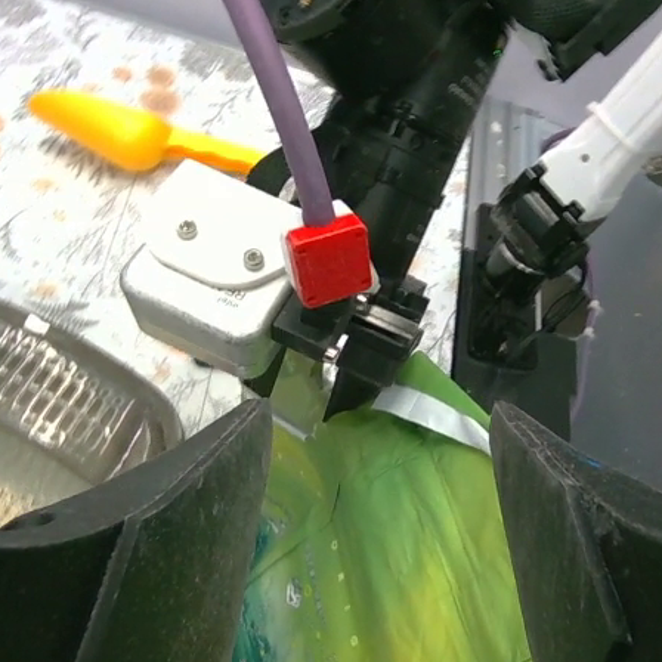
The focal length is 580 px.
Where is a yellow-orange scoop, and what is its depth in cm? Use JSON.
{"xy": [133, 139], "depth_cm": 51.8}
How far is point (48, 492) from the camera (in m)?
0.404
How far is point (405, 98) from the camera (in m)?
0.203
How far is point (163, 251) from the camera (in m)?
0.144
